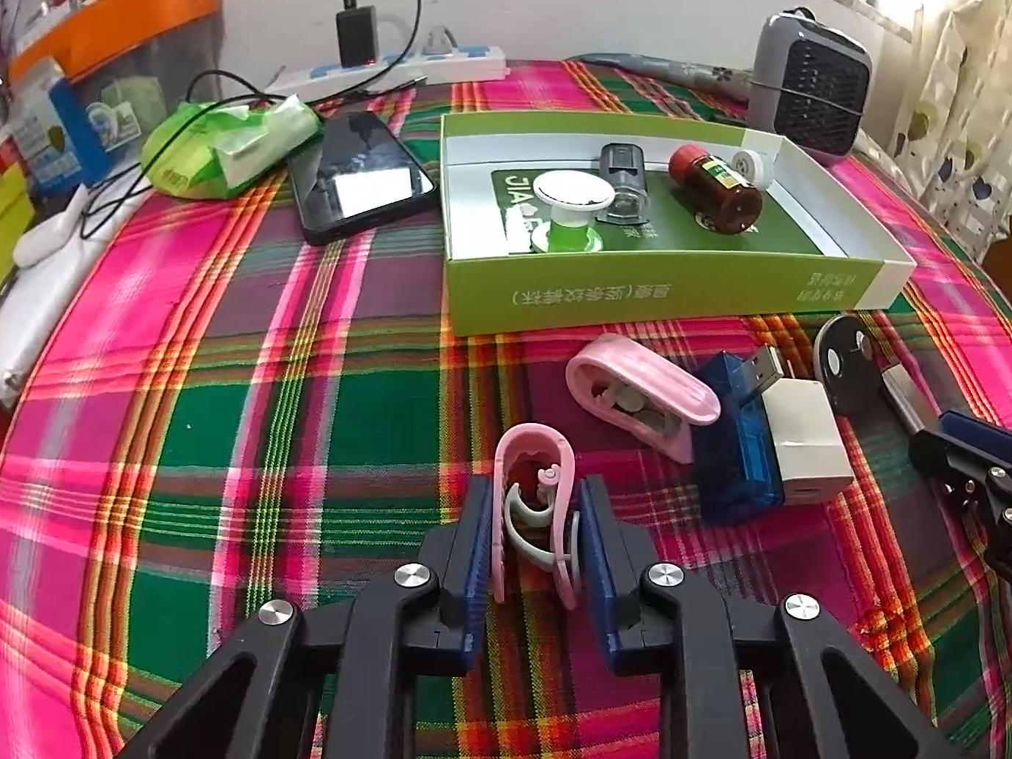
Operator: Quick one: tapping the phone to move it farther from the pink clip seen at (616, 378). left or right side, as seen in the image? Format: JSON
Robot: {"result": "right"}
Operator: Would a stick that only spans the distance from the camera to the phone be long enough to touch the pink clip from the camera? Format: JSON
Robot: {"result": "yes"}
Operator: A person stands in front of the camera, facing it. Which of their hands, right or left, is nearer to the phone? Format: JSON
Robot: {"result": "right"}
Operator: Calling sorted(objects, key=lambda o: o.y) on pixel coordinates with y pointing down, which is first, the phone or the pink clip? Format: JSON
Robot: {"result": "the phone"}
Operator: Suppose both were swapped for identical balls at the same spots. Which ball would appear tinier, the phone or the pink clip? Format: JSON
Robot: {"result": "the phone"}
